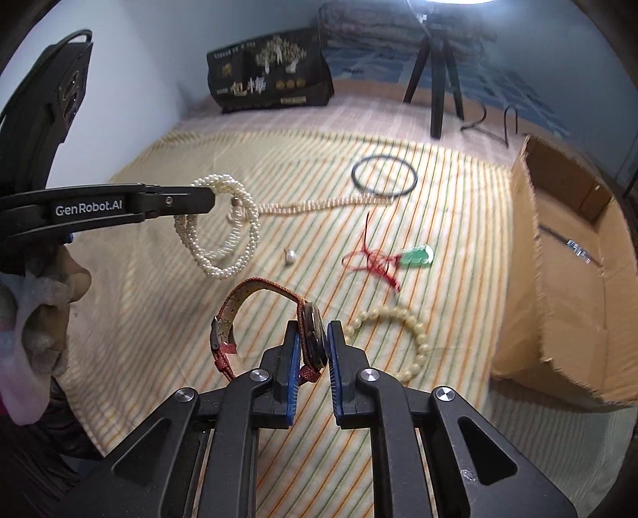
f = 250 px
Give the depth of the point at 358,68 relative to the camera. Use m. ~0.515m
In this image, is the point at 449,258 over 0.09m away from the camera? yes
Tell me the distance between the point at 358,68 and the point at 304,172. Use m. ~0.528m
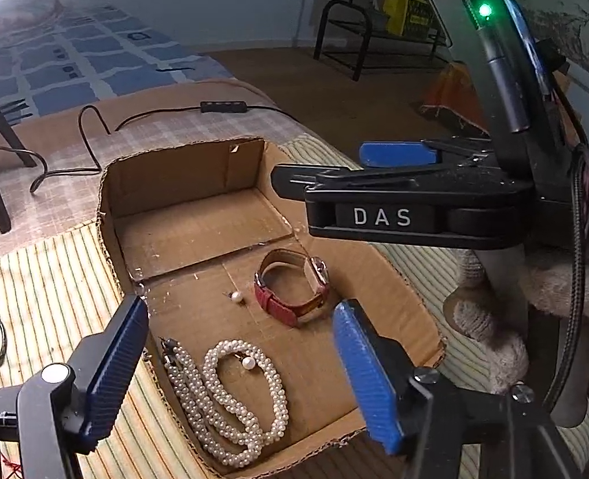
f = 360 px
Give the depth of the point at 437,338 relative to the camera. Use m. ~0.220m
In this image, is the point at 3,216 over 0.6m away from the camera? no
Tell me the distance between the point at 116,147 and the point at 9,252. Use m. ~0.193m
